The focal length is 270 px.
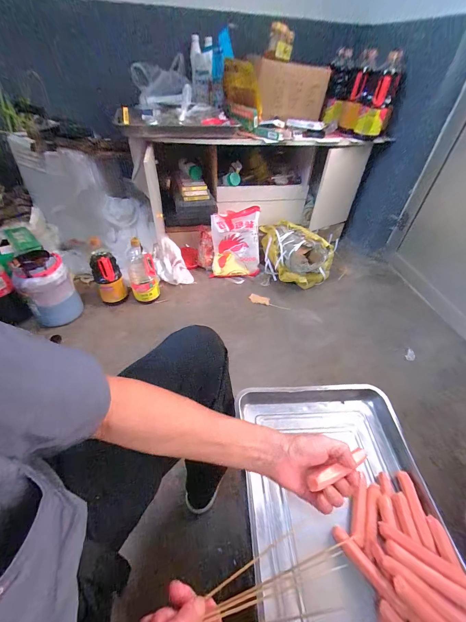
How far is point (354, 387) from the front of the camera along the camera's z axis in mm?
590

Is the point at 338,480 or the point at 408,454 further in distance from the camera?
the point at 408,454

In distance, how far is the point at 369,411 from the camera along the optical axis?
1.892 feet

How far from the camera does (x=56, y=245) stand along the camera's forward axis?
1242mm

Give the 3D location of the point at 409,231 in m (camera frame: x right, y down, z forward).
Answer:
(0.888, -0.398, 1.337)

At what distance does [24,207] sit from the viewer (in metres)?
1.219

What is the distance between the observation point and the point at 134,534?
0.610 meters

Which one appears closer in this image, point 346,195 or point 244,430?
point 244,430

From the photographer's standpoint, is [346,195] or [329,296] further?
[346,195]

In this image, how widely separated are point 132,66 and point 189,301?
0.960 metres

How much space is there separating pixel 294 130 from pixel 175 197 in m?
0.583

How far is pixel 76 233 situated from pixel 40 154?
417mm

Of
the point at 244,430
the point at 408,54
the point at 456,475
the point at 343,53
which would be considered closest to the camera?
the point at 244,430

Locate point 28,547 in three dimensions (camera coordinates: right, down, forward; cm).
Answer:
(-13.9, 16.0, 18.1)

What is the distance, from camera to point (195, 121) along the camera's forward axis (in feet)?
3.363

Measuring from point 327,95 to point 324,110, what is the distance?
0.053m

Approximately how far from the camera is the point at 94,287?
1248 millimetres

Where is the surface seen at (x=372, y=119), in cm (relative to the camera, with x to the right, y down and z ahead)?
(57.7, -78.9, 109.8)

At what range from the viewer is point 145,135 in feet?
3.334

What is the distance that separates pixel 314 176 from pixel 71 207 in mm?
1163

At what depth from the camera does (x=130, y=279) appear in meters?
1.123

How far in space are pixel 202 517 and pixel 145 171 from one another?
4.176ft

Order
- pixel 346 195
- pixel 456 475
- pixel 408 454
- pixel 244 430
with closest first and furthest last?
pixel 244 430, pixel 408 454, pixel 456 475, pixel 346 195
